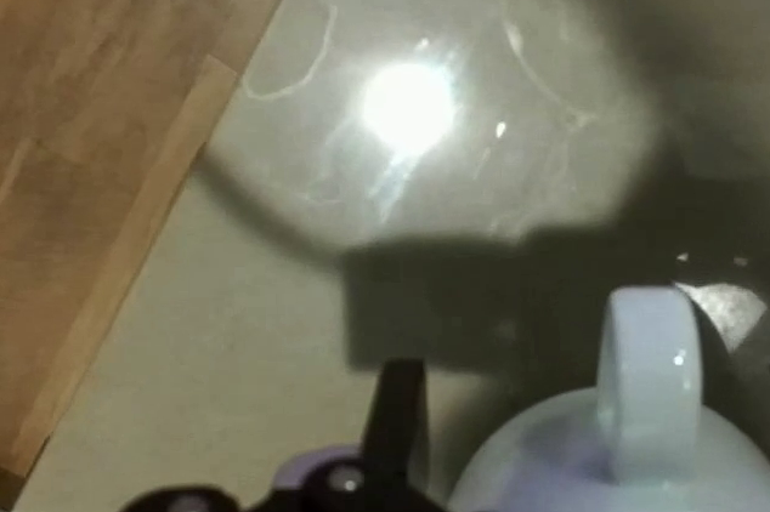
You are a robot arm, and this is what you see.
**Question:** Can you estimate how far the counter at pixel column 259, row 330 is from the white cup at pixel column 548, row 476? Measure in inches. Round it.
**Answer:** 3 inches

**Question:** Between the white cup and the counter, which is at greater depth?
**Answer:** The counter

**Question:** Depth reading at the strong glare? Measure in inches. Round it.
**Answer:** 7 inches

